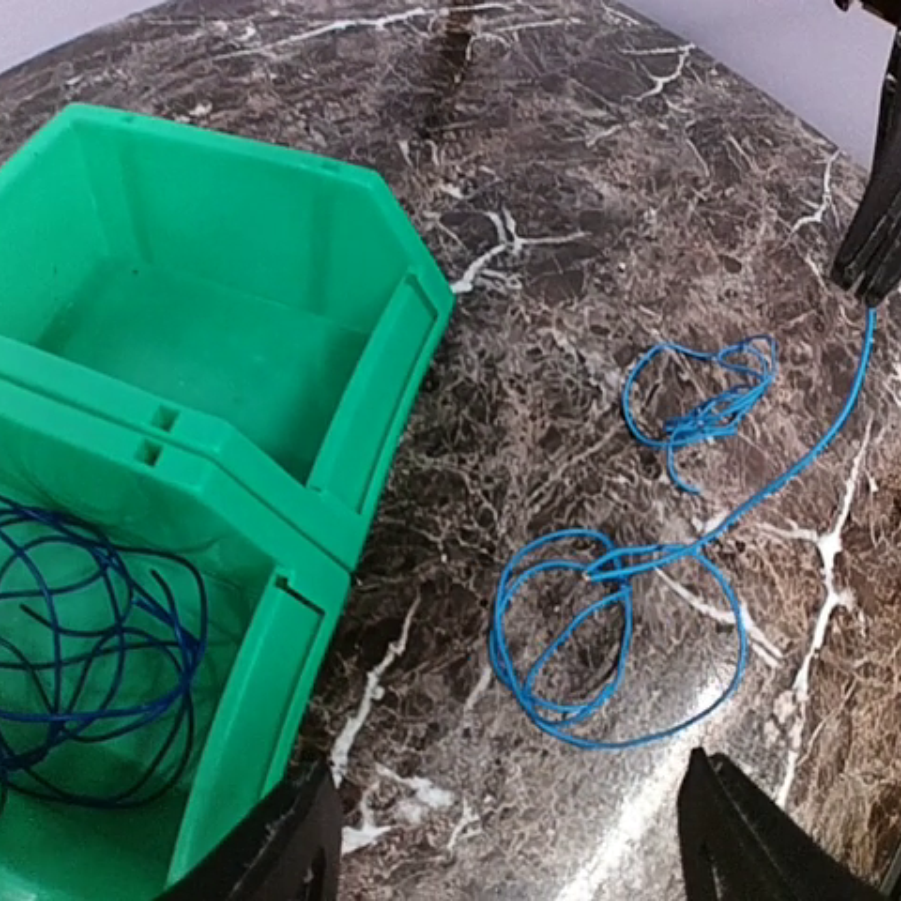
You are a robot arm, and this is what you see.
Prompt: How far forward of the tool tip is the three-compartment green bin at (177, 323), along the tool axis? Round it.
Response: roughly 7 inches

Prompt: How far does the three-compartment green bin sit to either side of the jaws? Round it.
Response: left: 6 inches

